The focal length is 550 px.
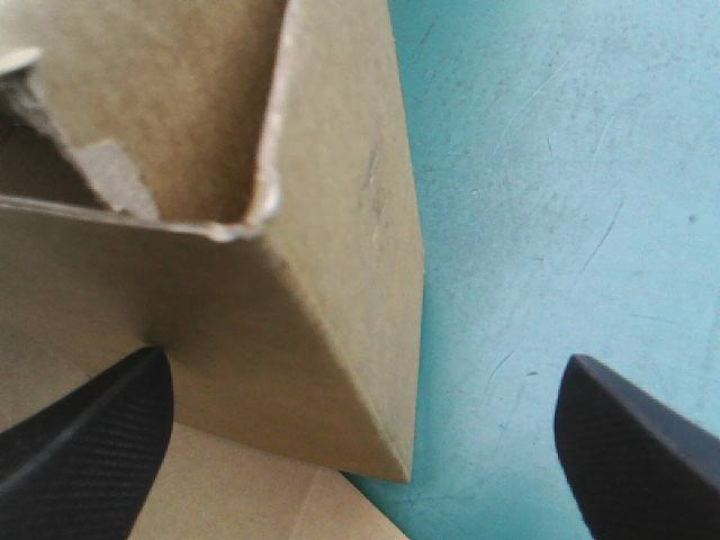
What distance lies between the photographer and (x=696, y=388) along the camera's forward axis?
23.7cm

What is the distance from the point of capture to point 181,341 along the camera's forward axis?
121mm

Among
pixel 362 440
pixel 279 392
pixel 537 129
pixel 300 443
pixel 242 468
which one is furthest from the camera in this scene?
pixel 537 129

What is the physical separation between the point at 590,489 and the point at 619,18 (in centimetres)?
30.3

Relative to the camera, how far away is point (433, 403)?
25.3cm

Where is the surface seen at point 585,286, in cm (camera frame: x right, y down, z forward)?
(10.7, 2.0, 26.4)

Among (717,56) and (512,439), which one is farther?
(717,56)

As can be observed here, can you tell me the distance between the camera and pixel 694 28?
1.029ft

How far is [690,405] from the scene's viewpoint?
23.5cm

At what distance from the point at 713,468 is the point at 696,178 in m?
0.240

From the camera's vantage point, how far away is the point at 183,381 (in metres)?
0.158

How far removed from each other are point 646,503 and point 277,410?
0.101 metres

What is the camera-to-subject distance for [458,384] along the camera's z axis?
0.255 m

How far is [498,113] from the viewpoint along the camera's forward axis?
1.031 feet

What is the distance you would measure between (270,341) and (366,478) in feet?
0.537

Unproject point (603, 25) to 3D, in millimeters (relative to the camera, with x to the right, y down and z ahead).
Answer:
(143, -127, 327)

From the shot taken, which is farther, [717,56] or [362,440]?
[717,56]
